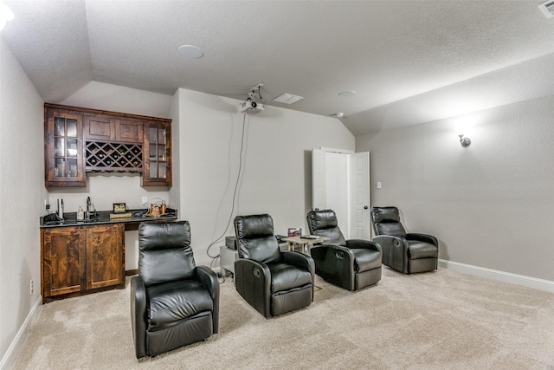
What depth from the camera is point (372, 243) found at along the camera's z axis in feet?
12.6

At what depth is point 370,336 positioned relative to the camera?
2461 mm

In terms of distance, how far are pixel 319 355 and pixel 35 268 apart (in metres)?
3.24

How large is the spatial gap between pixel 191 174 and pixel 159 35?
1980mm

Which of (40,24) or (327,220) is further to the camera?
(327,220)

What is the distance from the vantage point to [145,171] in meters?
4.18

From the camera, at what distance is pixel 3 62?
2074 millimetres

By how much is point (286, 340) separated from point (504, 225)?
369 cm

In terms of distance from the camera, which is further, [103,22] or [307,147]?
[307,147]

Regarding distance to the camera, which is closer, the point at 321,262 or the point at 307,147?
the point at 321,262

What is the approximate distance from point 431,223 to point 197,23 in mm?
4737

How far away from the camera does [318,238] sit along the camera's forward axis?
12.1ft

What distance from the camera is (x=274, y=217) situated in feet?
16.2

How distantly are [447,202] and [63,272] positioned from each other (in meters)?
5.75

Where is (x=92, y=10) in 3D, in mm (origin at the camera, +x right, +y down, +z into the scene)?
(-1548, -1458, 2213)

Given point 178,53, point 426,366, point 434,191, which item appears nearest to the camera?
point 426,366

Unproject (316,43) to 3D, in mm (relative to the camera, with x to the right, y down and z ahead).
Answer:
(417, -1493, 2795)

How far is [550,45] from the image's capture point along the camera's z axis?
282 cm

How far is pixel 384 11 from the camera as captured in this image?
2277mm

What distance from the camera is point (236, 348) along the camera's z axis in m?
2.29

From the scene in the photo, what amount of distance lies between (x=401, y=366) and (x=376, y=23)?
293 centimetres

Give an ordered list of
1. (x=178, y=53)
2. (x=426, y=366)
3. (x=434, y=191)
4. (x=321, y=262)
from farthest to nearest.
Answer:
(x=434, y=191)
(x=321, y=262)
(x=178, y=53)
(x=426, y=366)

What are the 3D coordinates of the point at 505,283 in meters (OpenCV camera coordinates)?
(3.27, 1.41, 3.77)
